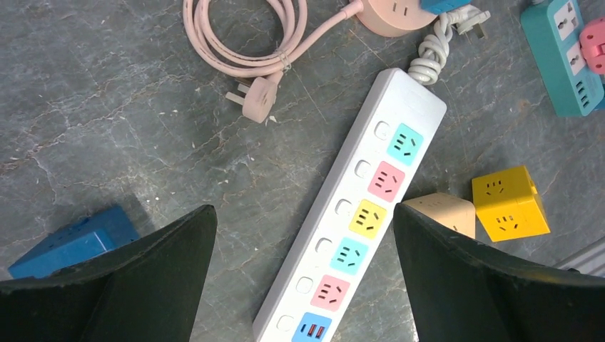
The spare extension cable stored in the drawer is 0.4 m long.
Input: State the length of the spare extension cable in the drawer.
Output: 0.4 m
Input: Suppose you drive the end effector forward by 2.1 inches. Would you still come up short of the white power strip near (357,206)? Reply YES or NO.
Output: YES.
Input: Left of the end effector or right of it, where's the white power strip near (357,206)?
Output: Right.
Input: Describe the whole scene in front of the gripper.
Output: A long white power strip with a row of pastel-colored sockets lies diagonally on a dark grey, stone-look surface. Around it are a coiled pink cord with a plug, a bundled white cord, a teal item with sockets, and some blue and yellow blocks. Two dark gripper fingers reach in from the bottom of the view.
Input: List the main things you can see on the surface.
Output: White power strip, pink cord with plug, white cord, teal socket unit, blue block, yellow block, tan object
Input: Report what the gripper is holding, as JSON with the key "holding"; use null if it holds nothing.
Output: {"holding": null}
